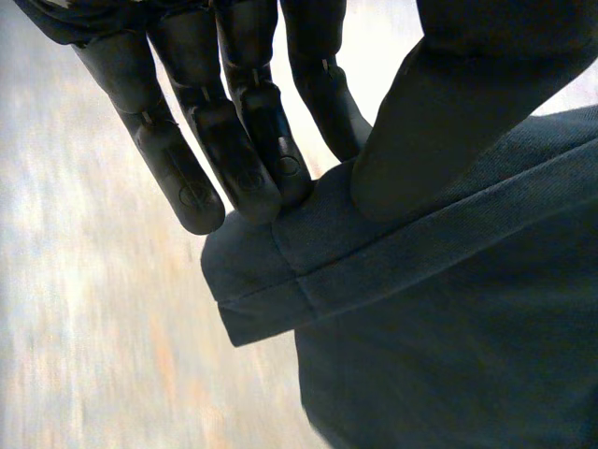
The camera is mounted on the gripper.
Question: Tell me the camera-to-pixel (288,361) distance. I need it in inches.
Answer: 20.7

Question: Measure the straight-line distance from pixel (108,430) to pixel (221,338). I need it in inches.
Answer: 7.1

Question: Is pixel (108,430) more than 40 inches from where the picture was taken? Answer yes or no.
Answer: No.

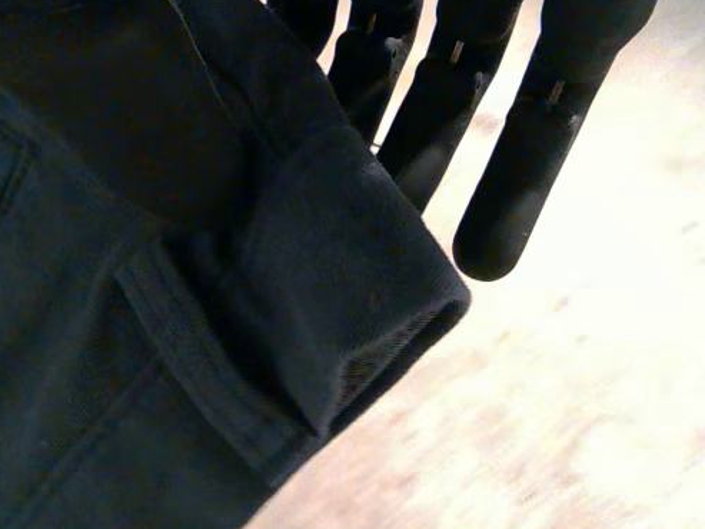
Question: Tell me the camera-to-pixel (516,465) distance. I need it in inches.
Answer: 21.7

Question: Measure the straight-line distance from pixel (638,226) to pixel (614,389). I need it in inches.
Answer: 8.4

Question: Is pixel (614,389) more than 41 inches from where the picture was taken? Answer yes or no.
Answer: No.

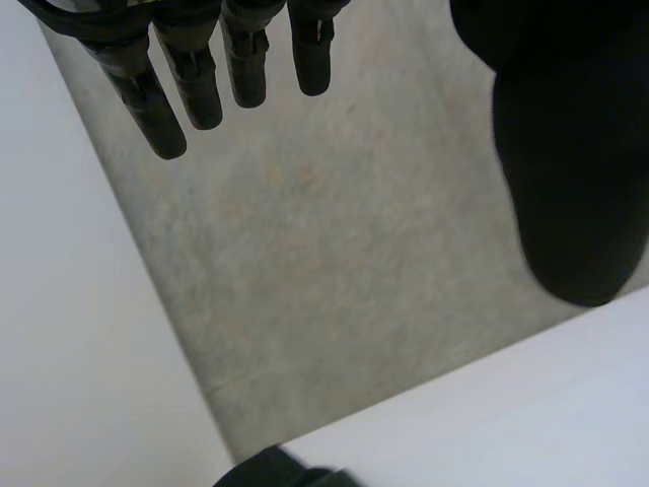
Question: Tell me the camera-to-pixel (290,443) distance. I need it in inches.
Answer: 27.0

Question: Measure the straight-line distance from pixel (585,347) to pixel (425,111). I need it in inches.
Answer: 17.7

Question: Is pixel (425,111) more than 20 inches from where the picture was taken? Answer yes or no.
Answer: Yes.

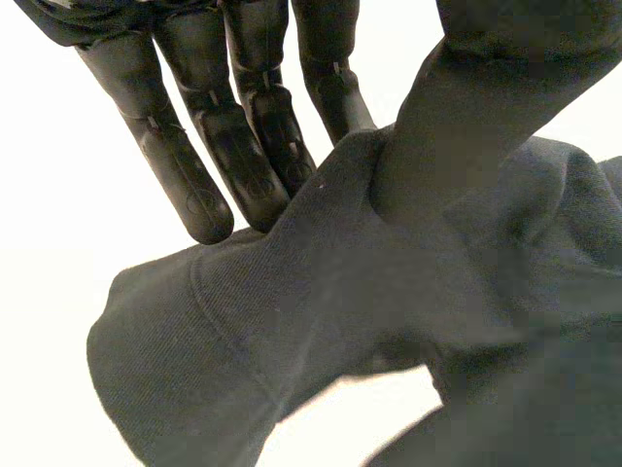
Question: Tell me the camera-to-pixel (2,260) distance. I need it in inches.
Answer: 19.1

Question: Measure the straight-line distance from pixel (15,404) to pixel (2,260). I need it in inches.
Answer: 7.2

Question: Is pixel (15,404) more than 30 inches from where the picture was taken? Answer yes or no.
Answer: No.

